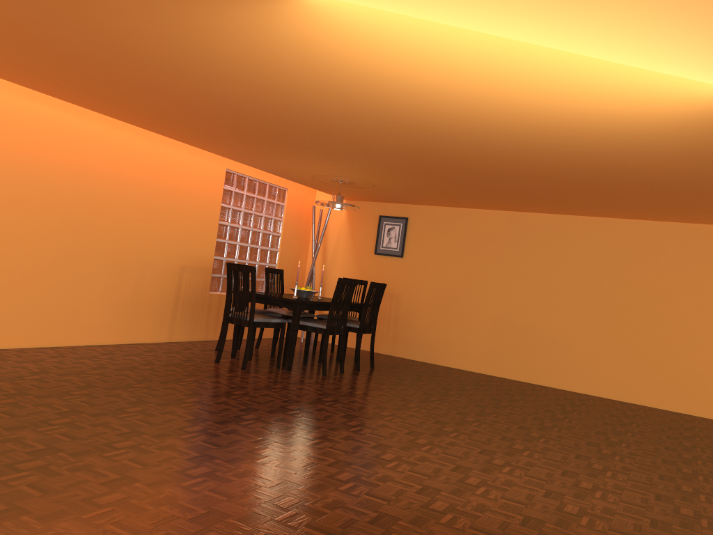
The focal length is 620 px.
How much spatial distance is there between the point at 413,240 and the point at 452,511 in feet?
15.6

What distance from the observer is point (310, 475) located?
8.26 feet

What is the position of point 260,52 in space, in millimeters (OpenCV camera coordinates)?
(-408, -910, 2615)

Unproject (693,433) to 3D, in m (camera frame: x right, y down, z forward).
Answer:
(2.52, 1.24, 4.62)

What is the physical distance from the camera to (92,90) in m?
3.65

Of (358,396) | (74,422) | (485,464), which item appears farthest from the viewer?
(358,396)

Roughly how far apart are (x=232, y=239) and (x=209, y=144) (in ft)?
5.14

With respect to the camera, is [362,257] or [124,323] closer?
[124,323]

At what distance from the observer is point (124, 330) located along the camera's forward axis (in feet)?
17.1

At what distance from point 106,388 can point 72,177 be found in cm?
187

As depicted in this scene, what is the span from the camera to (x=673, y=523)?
8.29 ft

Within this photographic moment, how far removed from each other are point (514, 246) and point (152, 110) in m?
3.88

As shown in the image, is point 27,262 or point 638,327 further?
point 638,327

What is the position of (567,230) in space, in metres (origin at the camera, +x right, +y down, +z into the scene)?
(2.10, -0.37, 6.14)

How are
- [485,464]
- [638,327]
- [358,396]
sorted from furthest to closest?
[638,327]
[358,396]
[485,464]

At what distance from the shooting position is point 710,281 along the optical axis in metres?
5.52

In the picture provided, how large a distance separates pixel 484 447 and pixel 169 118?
9.50 ft

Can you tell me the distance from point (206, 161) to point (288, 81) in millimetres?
3093

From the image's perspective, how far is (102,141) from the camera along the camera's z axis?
4.82 meters

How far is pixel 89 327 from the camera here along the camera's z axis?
4911mm

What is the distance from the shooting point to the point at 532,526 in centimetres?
228

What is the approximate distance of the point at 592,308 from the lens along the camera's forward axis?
5.97 meters

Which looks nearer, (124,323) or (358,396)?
(358,396)
